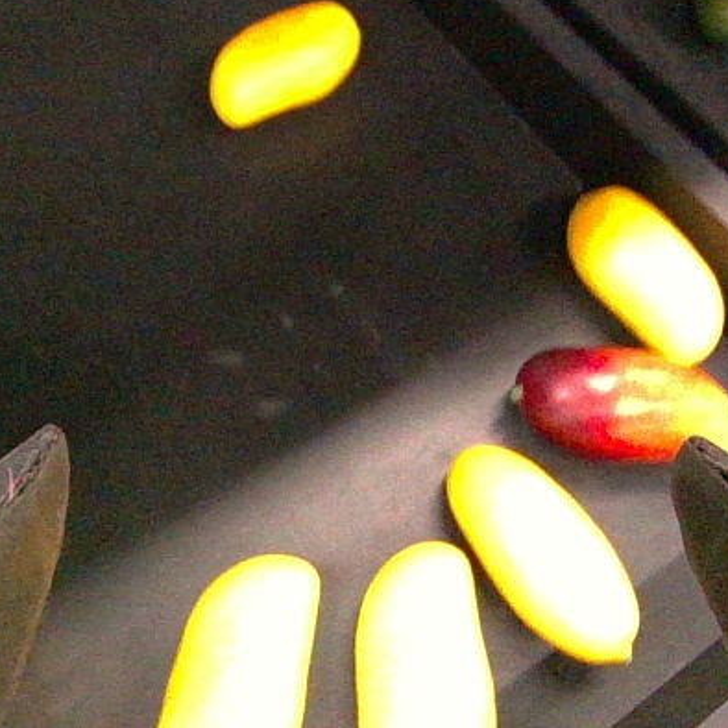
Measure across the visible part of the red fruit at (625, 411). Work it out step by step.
True size ≈ 6.3 cm
Endpoints: (623, 461), (629, 348)
Size in the image = √((629 - 623)² + (461 - 348)²) = 113 px
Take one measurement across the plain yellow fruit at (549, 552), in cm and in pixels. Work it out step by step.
True size ≈ 5.7 cm
Endpoints: (500, 590), (592, 521)
Size in the image = √((592 - 500)² + (590 - 521)²) = 115 px
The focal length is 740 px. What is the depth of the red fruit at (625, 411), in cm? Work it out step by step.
Distance = focal length × true size / size in the image = 740 × 6.3 / 113 = 41.3 cm
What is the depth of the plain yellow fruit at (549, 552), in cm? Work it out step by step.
Distance = focal length × true size / size in the image = 740 × 5.7 / 115 = 36.7 cm
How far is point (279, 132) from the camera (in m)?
0.554
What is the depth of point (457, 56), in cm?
59.0
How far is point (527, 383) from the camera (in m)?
0.423
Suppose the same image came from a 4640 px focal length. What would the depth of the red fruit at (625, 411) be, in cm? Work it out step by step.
Distance = focal length × true size / size in the image = 4640 × 6.3 / 113 = 258.7 cm
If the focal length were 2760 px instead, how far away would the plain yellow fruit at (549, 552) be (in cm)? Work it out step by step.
Distance = focal length × true size / size in the image = 2760 × 5.7 / 115 = 136.8 cm
